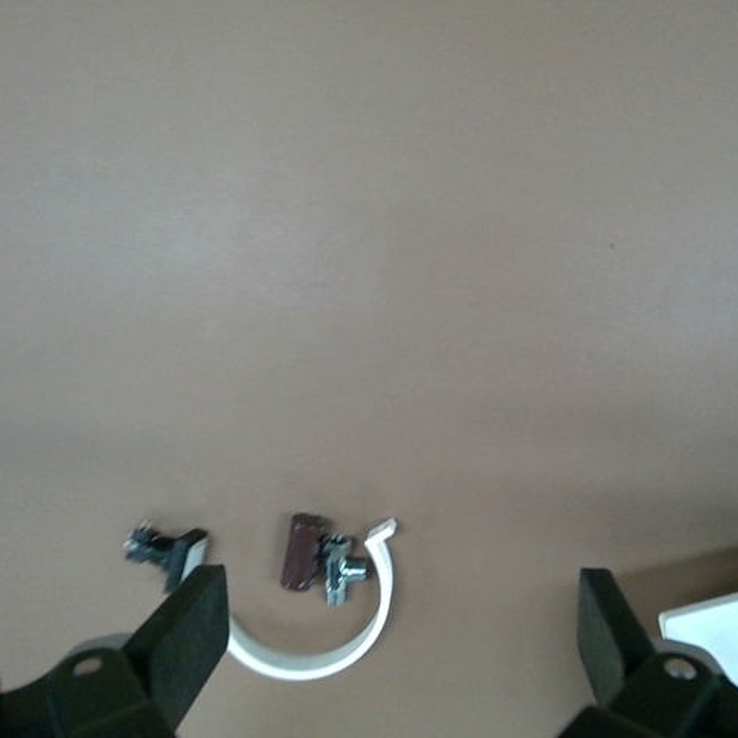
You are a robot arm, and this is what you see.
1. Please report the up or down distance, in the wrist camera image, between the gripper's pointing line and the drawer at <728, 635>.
down by 171 mm
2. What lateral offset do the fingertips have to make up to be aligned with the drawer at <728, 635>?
right by 239 mm
